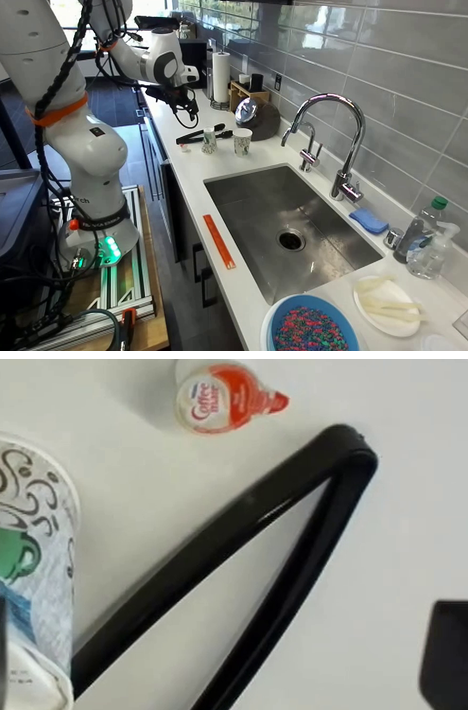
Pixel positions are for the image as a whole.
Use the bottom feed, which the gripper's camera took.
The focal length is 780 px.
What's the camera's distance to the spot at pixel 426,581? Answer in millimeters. 455 mm
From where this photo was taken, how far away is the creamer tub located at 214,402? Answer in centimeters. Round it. 32 cm
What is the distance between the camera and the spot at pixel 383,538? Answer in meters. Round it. 0.43 m
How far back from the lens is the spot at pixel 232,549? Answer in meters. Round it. 0.38 m
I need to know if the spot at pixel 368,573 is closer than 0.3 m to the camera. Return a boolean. False
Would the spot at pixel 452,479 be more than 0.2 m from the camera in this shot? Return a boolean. True
